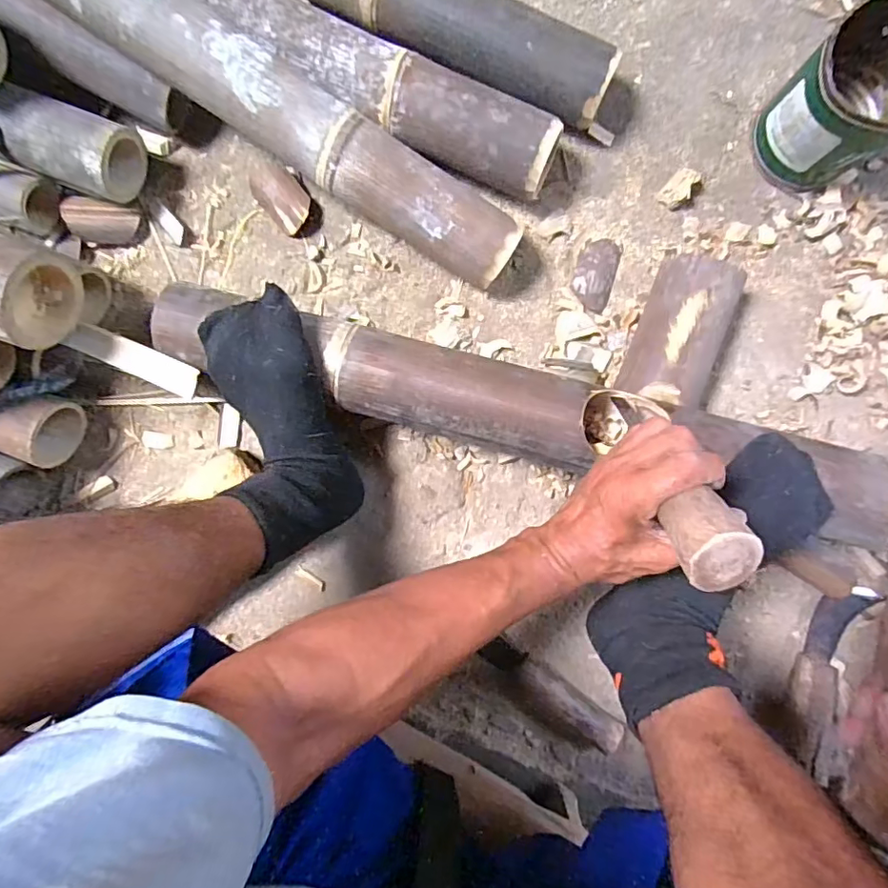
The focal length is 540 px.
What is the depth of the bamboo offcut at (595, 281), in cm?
54.1
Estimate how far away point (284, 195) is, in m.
0.53
